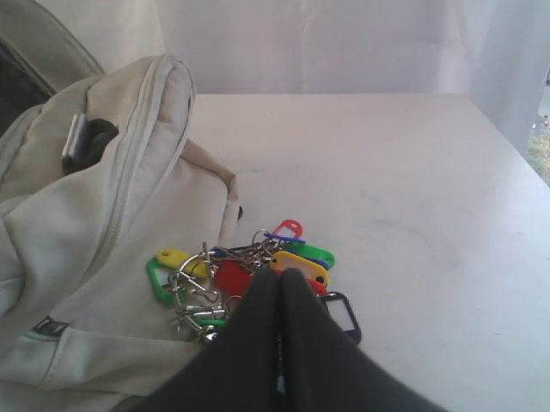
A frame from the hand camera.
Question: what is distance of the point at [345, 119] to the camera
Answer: Around 0.614 m

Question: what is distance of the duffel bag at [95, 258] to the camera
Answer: Around 0.197 m

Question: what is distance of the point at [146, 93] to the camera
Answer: Around 0.265 m

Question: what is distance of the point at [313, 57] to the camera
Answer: Around 0.735 m

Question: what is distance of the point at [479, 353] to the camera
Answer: Around 0.291 m

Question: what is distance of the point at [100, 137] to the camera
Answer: Around 0.242 m

